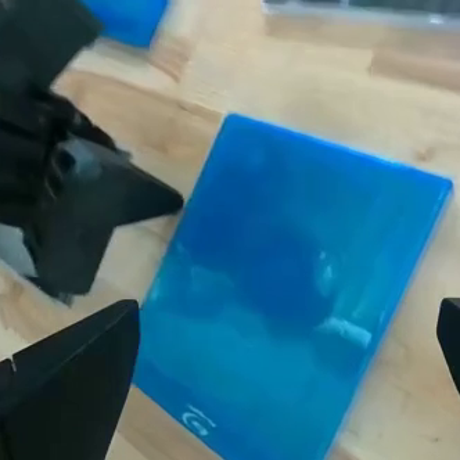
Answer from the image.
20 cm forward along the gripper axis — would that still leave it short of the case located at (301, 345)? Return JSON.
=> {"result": false}
